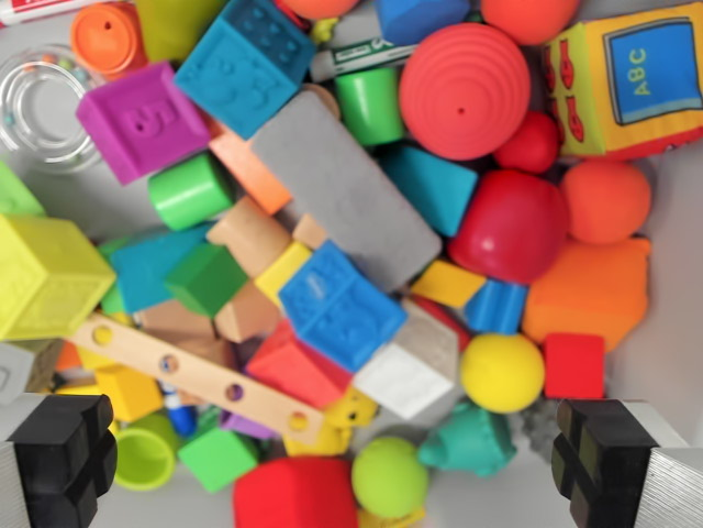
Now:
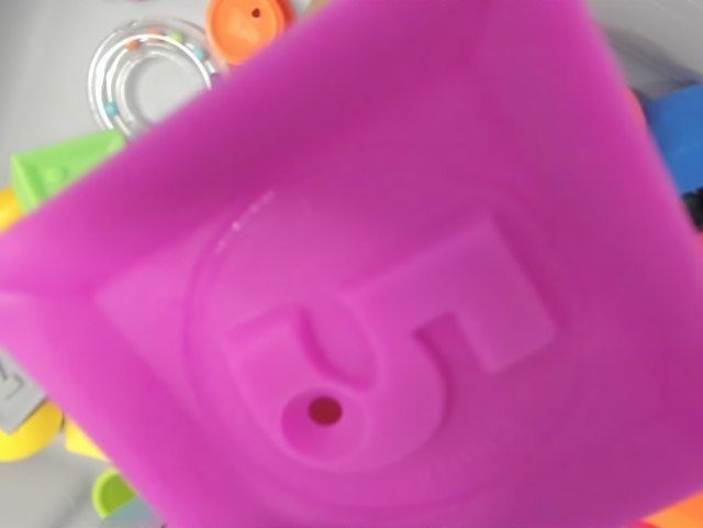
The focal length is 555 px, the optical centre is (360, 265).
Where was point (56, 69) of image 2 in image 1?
out of view
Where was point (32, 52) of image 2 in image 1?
out of view
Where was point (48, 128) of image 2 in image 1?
out of view
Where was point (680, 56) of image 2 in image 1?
out of view
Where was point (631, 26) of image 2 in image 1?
out of view
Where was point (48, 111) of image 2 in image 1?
out of view
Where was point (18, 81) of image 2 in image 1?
out of view
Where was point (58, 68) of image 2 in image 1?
out of view
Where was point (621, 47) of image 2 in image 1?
out of view
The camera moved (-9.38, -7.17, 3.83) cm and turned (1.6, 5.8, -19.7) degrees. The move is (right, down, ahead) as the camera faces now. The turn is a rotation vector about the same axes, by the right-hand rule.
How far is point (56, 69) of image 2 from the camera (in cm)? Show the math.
Same point in image 1: out of view, so can't triangulate
Depth by eye ≈ 35.7 cm
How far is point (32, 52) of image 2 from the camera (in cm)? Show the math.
Same point in image 1: out of view, so can't triangulate
Depth by eye ≈ 35.5 cm
